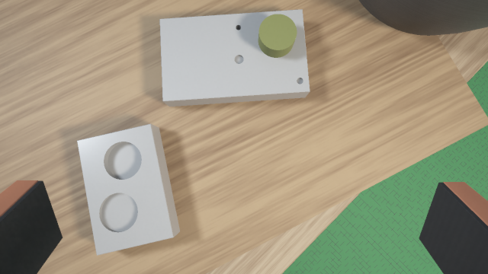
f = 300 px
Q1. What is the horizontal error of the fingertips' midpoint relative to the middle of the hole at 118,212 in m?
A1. approximately 0.127 m

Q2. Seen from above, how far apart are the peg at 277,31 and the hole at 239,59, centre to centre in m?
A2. approximately 0.043 m

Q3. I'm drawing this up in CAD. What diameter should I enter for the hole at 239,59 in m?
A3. approximately 0.010 m

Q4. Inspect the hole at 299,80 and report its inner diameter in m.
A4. approximately 0.007 m

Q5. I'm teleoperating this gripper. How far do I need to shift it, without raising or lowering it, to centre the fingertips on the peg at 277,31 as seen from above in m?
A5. approximately 0.148 m

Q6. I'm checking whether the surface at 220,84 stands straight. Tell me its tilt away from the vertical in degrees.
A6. approximately 90°

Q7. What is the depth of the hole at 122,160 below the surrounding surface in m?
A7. approximately 0.009 m

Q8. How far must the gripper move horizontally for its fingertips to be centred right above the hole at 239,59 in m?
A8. approximately 0.125 m

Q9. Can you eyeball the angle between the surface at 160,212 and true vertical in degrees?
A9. approximately 90°

